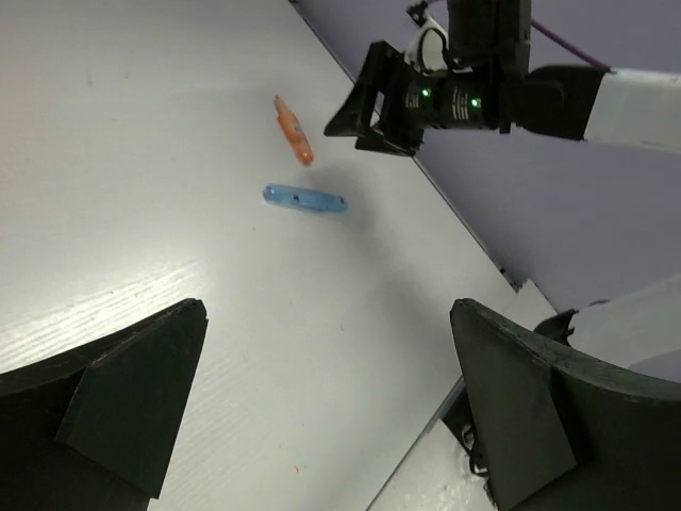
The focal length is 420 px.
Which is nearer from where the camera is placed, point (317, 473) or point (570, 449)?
point (570, 449)

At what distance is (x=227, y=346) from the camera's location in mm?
374

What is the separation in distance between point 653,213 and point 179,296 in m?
0.665

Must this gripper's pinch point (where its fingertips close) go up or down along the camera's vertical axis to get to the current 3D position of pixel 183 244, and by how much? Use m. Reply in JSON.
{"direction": "up", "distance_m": 0.033}

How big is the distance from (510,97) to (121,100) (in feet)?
1.289

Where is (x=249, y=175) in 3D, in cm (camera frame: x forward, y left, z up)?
(49.6, 11.2, 10.3)

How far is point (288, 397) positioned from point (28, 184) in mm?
288

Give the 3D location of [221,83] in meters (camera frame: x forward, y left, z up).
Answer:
(0.550, 0.162, 0.236)

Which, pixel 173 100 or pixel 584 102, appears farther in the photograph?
pixel 173 100

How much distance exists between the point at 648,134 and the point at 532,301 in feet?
1.475

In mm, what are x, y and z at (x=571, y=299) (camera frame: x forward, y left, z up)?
(731, -404, -68)

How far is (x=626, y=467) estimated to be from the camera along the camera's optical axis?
2.39 inches

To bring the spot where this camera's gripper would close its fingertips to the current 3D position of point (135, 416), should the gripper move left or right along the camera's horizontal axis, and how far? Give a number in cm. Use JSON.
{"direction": "left", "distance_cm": 4.5}

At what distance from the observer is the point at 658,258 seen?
0.632 meters

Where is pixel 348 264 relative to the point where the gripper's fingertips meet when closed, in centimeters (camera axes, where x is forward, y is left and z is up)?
(36.6, -1.2, 1.2)

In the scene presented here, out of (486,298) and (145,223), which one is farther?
(486,298)

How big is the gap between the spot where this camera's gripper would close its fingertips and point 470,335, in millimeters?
50

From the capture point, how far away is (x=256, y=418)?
357 millimetres

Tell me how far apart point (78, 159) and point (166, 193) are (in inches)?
3.17

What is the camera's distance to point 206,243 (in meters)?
0.415

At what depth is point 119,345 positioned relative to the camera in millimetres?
98

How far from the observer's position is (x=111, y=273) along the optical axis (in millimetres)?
348

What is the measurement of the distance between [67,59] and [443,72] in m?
0.389

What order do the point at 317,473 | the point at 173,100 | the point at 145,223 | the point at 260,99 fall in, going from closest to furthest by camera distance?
the point at 317,473 < the point at 145,223 < the point at 173,100 < the point at 260,99

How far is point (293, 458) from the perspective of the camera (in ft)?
1.177

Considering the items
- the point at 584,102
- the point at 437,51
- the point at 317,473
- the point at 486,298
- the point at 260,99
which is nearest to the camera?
the point at 584,102

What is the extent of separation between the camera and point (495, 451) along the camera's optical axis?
4.35 inches
